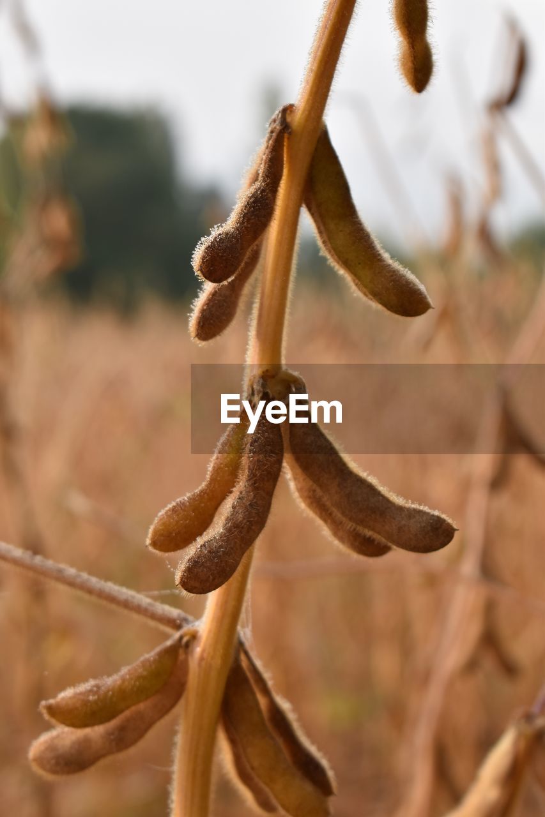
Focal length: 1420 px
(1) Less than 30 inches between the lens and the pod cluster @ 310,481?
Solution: yes
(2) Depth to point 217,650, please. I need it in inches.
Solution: The camera is separated from point 217,650 by 13.1 inches.
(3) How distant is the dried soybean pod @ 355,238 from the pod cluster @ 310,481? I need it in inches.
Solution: From the pod cluster @ 310,481 to the dried soybean pod @ 355,238 it is 2.2 inches.
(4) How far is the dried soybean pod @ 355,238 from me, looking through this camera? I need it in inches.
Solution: The camera sees the dried soybean pod @ 355,238 at a depth of 12.5 inches.
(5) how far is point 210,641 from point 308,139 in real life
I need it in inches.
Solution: The distance of point 308,139 from point 210,641 is about 4.6 inches.
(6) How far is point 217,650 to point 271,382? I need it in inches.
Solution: The Euclidean distance from point 217,650 to point 271,382 measures 2.6 inches.
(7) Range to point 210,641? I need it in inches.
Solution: The depth of point 210,641 is 13.1 inches.
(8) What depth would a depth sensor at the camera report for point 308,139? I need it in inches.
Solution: In this image, the depth of point 308,139 is roughly 12.2 inches.
